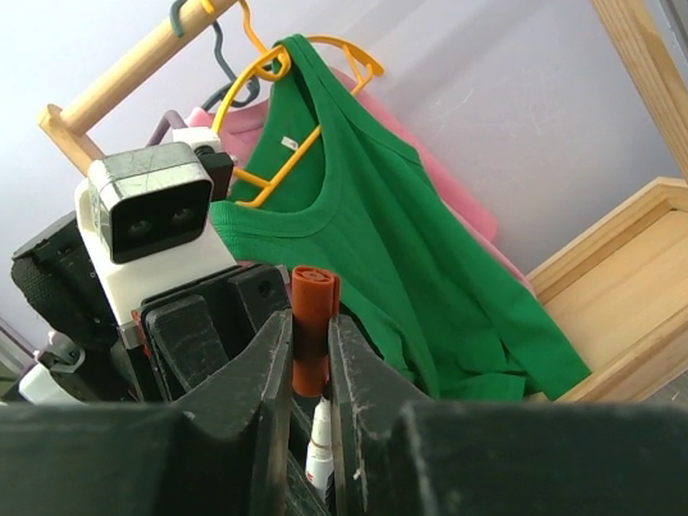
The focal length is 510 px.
Is the point at 450,170 more distant from the camera than 32 centimeters? Yes
Is the point at 656,214 more distant from the camera than 130 centimeters? No
Is the point at 597,237 more distant from the camera than 45 centimeters? Yes
Is the point at 108,241 more distant from the camera than 10 centimeters? Yes
Is the point at 338,252 more distant from the camera than 20 centimeters? Yes
Is the point at 641,387 more distant from the camera than 70 centimeters? No
What's the distance from my viewpoint to the point at 337,256? 45.4 centimeters
If you measured straight from the point at 656,214 to the point at 597,237 with a ruler, what would you get? 8.5 centimeters
